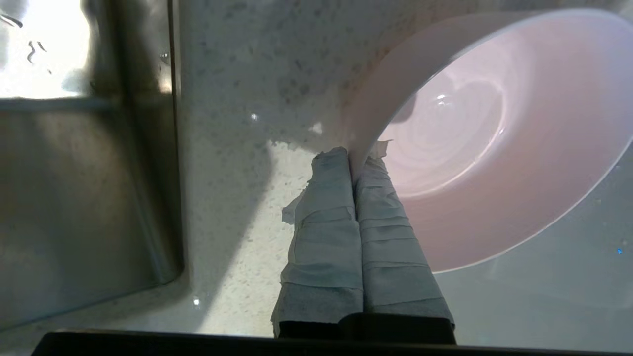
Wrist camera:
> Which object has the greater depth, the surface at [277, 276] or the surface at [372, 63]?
The surface at [277, 276]
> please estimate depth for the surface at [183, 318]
8.4 inches
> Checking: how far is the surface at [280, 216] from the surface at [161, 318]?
4.1 inches
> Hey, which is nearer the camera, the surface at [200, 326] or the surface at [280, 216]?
The surface at [280, 216]
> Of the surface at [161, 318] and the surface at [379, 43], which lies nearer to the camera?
The surface at [379, 43]
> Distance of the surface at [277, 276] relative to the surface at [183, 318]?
2.7 inches
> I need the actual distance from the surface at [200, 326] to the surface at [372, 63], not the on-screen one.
8.3 inches
